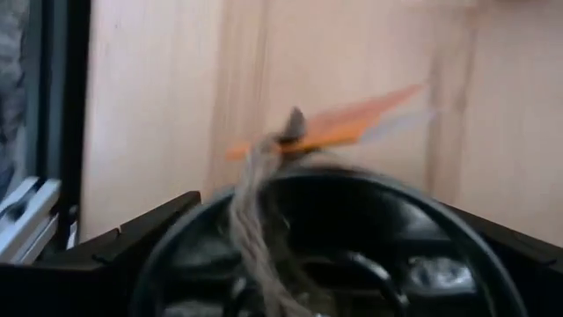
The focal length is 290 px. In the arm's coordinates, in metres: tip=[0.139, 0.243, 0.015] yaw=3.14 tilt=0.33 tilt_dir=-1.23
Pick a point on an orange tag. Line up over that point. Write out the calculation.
Orange tag: at (353, 128)
Spot straight below the gripper: (308, 192)
Gap right in the picture ≈ 0.021 m
Gap up in the picture ≈ 0.031 m
Picture right, in the arm's axes = (cos(yaw), sin(yaw)) = (cos(3.14), sin(3.14)) = (-1.000, 0.002)
Picture up, in the arm's axes = (-sin(yaw), cos(yaw)) = (-0.002, -1.000)
Move = gap right × picture right + gap up × picture up = 0.021 × (-1.000, 0.002) + 0.031 × (-0.002, -1.000) = (-0.021, -0.031) m
New position = tip + move = (0.139, 0.243) + (-0.021, -0.031) = (0.118, 0.212) m
Distance to move = √((-0.021)² + (-0.031)²) = 0.037 m
Already lined up (within 0.02 m)? 0.037 ≥ 0.02, so no
